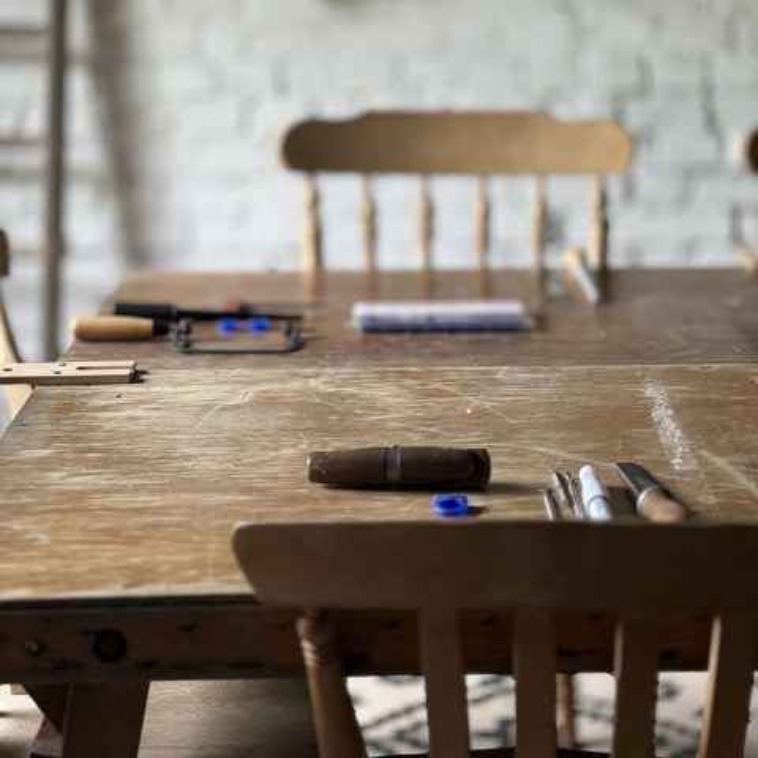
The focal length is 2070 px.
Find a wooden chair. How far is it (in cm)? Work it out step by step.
Pixel: (455, 155)
Endpoints: (285, 165), (629, 161)
Apparent span = √((629 − 285)² + (165 − 161)²) = 344 px
Real span ≈ 44.2 cm
Distance = focal length × real span / apparent span = 2070 × 44.2 / 344 = 266.0 cm
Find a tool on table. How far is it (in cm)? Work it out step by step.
Pixel: (199, 313)
Endpoints: (114, 310), (302, 316)
Apparent span = √((302 − 114)² + (316 − 310)²) = 188 px
Real span ≈ 20.8 cm
Distance = focal length × real span / apparent span = 2070 × 20.8 / 188 = 229.0 cm
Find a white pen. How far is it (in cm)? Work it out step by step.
Pixel: (594, 495)
Endpoints: (585, 466), (604, 520)
Apparent span = √((604 − 585)² + (520 − 466)²) = 57 px
Real span ≈ 4.7 cm
Distance = focal length × real span / apparent span = 2070 × 4.7 / 57 = 170.7 cm
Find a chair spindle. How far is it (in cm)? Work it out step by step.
Pixel: (310, 226)
Endpoints: (310, 174), (310, 270)
Apparent span = 270 − 174 = 96 px
Real span ≈ 12.4 cm
Distance = focal length × real span / apparent span = 2070 × 12.4 / 96 = 267.4 cm
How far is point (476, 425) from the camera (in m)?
1.934
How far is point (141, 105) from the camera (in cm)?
333.4
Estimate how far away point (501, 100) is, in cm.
333.7
